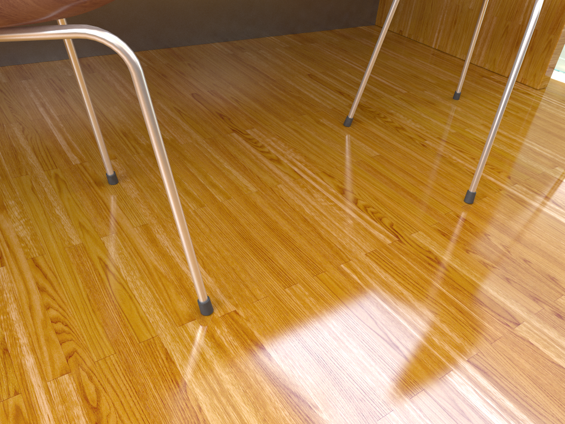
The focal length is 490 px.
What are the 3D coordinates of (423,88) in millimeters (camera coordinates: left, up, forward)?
(-411, 361, 1426)

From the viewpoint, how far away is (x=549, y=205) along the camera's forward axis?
96 cm

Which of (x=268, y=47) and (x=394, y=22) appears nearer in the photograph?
(x=268, y=47)

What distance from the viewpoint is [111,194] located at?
0.86m

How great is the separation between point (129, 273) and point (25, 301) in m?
0.14

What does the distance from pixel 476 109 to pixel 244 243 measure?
0.86 meters

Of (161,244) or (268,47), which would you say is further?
(268,47)

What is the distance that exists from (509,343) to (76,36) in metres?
0.63

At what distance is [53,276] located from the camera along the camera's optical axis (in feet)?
2.25

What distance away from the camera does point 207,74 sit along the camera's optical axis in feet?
4.48

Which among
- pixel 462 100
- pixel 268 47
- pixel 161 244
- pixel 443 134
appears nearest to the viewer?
pixel 161 244

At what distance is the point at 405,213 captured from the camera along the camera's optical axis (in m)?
0.89

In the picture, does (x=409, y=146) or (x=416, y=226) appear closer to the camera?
(x=416, y=226)

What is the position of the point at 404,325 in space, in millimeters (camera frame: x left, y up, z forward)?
(-167, -155, 670)

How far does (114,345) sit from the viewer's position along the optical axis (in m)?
0.60

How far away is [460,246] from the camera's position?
2.71 ft

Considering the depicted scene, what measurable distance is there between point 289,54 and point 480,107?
0.61 metres

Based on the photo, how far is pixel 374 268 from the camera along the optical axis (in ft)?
2.50

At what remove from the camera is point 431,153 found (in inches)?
43.0

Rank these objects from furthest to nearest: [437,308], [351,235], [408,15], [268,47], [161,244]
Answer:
1. [408,15]
2. [268,47]
3. [351,235]
4. [161,244]
5. [437,308]

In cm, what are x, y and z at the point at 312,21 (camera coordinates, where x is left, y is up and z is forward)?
(-11, 69, 178)

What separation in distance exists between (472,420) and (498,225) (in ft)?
1.40

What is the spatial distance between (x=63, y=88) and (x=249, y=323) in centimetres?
87
